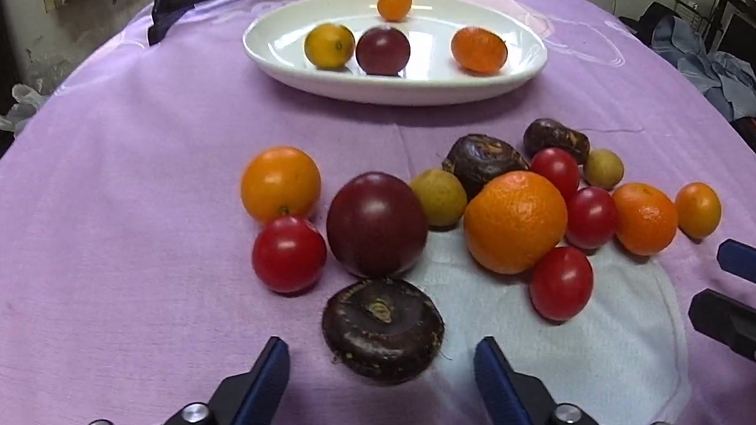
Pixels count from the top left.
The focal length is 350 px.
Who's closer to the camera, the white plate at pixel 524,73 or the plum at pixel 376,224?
the plum
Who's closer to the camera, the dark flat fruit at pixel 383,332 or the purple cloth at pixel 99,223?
the dark flat fruit
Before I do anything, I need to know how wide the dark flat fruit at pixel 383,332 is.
about 4.1 cm
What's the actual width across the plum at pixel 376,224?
about 3.8 cm
